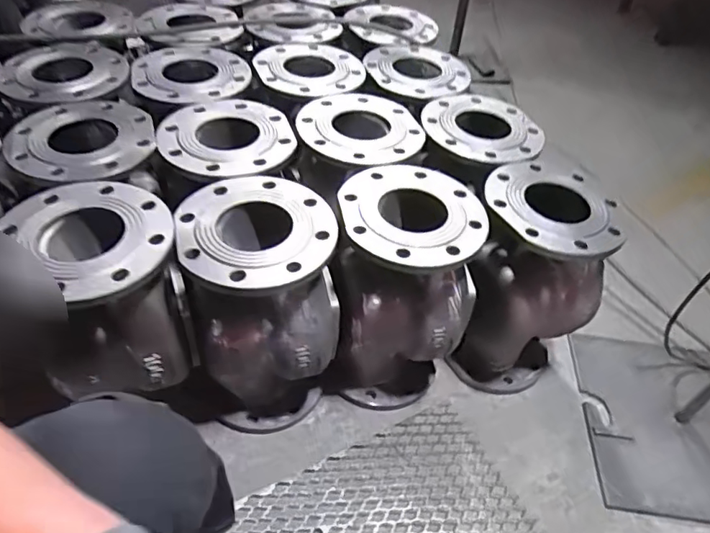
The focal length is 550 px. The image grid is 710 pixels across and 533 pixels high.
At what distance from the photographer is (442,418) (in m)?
0.953

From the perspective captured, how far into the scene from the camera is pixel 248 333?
760 millimetres

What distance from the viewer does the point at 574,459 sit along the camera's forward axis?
92.2cm

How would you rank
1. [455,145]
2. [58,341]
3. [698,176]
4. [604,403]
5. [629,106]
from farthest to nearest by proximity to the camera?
[629,106] → [698,176] → [604,403] → [455,145] → [58,341]

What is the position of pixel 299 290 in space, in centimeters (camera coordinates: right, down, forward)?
(-6.9, 3.0, 68.8)

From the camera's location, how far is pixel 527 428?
0.954 m

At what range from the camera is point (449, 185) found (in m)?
0.817

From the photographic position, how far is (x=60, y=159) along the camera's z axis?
2.450 feet

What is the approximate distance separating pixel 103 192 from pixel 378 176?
38.1cm

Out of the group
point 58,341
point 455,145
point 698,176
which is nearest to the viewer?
point 58,341

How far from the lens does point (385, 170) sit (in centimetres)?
83.5

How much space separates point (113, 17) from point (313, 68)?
440 mm

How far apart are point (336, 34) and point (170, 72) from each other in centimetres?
35.6

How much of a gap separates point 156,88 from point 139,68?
0.090 meters

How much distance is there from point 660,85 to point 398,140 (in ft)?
4.306

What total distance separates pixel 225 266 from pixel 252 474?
38.4cm

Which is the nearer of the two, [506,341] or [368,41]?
[506,341]

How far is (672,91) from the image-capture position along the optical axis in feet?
5.738

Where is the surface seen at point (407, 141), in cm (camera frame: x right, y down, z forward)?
(8.5, -20.2, 88.6)

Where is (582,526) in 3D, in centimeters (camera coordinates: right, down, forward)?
(35.5, 40.6, 85.5)

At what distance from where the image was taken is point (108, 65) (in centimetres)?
97.1

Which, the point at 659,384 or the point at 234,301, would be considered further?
the point at 659,384

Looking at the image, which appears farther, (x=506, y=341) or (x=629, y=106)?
(x=629, y=106)
